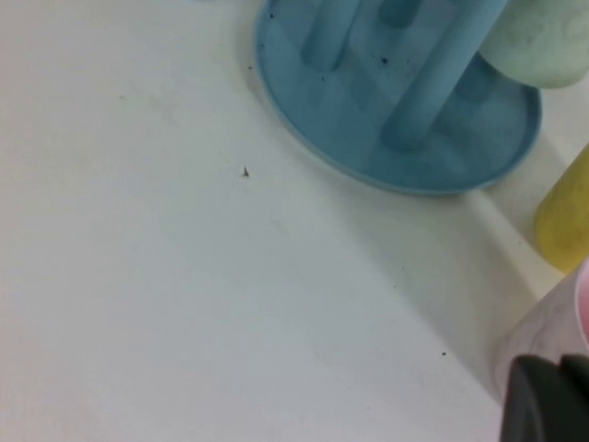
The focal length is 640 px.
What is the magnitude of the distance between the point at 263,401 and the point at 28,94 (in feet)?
0.632

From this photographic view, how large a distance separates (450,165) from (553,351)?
0.453 ft

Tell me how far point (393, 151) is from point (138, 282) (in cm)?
15.8

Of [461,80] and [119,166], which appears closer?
[119,166]

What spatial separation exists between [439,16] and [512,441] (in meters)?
0.358

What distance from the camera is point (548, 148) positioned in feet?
1.308

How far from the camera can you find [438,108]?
340mm

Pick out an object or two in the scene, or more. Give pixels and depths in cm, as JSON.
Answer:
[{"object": "pink cup", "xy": [580, 328], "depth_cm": 24.3}]

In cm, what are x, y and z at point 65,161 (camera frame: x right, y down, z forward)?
(-11.2, -2.9, 31.5)

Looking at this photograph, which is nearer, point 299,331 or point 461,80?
point 299,331

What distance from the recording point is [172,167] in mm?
327

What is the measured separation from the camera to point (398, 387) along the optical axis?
0.990 ft

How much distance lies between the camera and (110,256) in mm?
297

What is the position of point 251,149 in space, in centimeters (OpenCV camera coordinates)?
(-2.3, -3.8, 34.4)

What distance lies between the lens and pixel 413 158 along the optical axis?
14.26 inches

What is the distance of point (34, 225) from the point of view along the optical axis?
0.971ft

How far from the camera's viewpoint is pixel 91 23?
1.169 ft

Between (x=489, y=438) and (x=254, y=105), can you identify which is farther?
(x=254, y=105)
